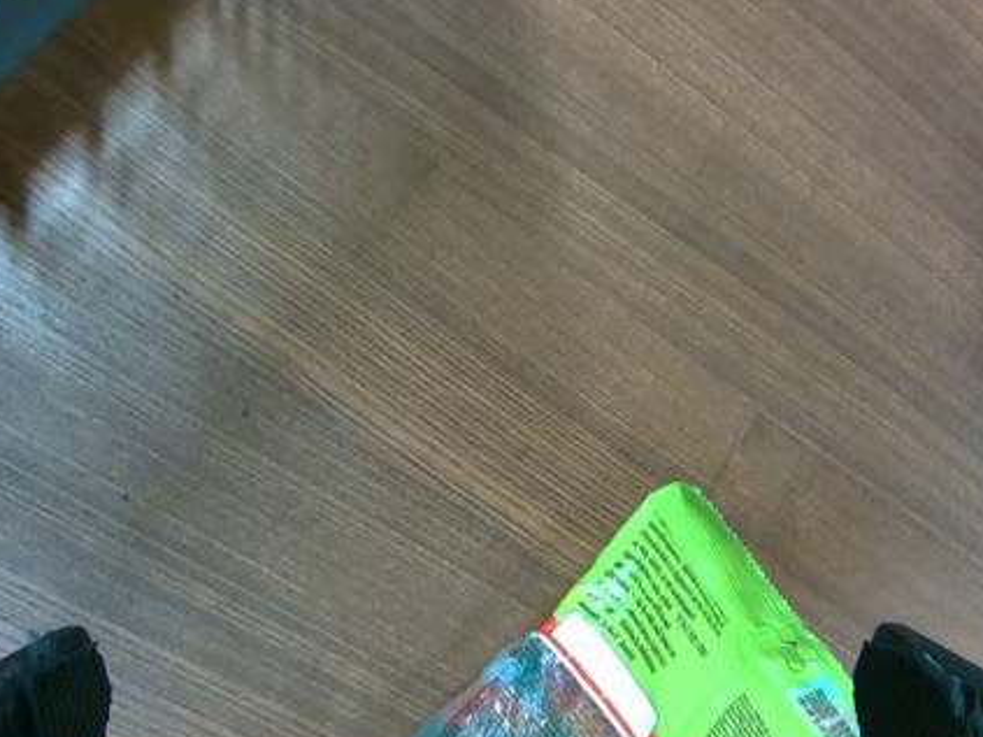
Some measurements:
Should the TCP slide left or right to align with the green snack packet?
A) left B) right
B) right

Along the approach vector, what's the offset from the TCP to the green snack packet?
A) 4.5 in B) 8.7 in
A) 4.5 in

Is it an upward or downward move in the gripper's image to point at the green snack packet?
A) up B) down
B) down

